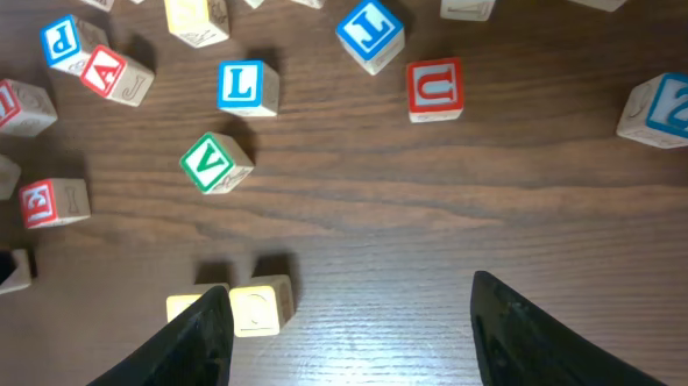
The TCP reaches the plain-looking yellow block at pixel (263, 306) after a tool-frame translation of 0.047 metres left, 0.097 metres down and 0.103 metres forward.
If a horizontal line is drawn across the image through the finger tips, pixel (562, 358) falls below it.
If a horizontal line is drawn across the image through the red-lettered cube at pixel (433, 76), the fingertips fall below it.
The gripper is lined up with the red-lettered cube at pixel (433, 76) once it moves 0.052 metres right and 0.033 metres up.
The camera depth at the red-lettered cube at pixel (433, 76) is 0.214 metres.
